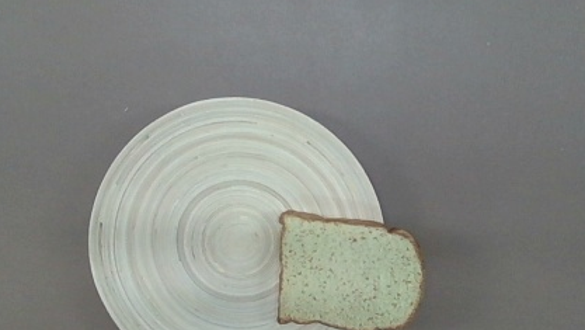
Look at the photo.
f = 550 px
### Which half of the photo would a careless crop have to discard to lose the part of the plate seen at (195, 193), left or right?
left

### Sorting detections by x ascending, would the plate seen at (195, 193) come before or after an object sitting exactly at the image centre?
before

